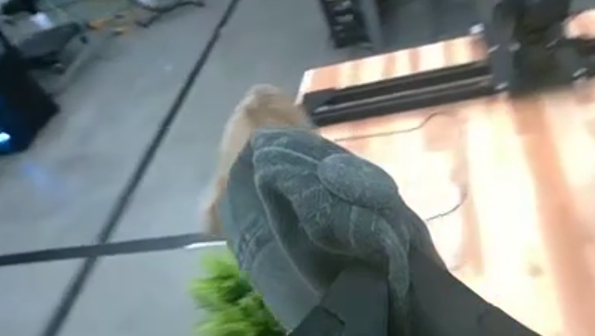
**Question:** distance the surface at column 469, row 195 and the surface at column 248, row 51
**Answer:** 2.96m

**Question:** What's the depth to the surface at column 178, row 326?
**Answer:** 1.78m

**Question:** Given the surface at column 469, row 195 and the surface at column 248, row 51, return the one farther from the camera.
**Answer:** the surface at column 248, row 51

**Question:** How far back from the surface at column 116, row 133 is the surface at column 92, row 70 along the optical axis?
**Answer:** 0.97m

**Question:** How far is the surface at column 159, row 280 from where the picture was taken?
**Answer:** 2.01m

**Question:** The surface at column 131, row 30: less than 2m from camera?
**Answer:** no

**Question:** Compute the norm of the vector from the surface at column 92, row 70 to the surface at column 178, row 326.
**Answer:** 2.94m

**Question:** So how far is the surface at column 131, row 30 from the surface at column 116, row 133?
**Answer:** 1.76m

